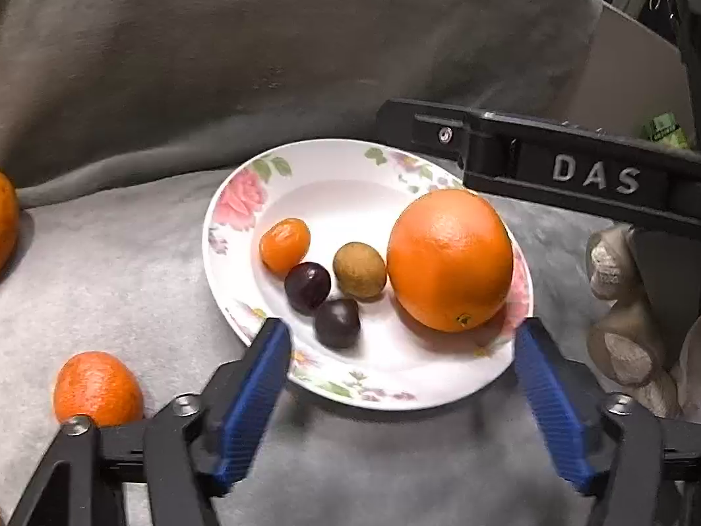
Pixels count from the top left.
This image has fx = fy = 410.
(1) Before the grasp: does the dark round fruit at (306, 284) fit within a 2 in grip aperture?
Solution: Yes.
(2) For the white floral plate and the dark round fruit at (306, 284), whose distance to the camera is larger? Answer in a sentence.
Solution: Of the pair the white floral plate and the dark round fruit at (306, 284), the one farther out is the white floral plate.
